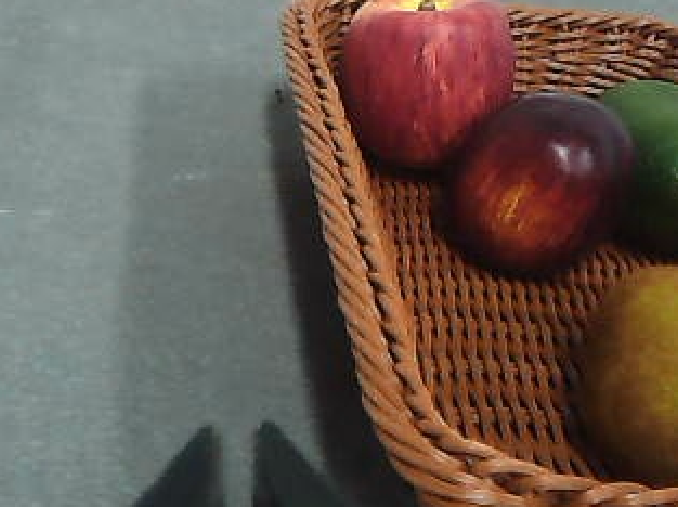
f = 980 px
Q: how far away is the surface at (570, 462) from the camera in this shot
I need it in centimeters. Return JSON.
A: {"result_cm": 29.1}
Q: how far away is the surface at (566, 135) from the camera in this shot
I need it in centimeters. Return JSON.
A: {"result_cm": 33.8}
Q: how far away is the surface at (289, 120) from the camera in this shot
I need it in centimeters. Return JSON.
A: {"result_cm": 45.8}
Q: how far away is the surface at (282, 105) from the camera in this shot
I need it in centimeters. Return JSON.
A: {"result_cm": 47.1}
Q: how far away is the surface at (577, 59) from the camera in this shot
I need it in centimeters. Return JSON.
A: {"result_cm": 46.2}
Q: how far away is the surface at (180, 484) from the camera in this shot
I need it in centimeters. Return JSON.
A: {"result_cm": 10.5}
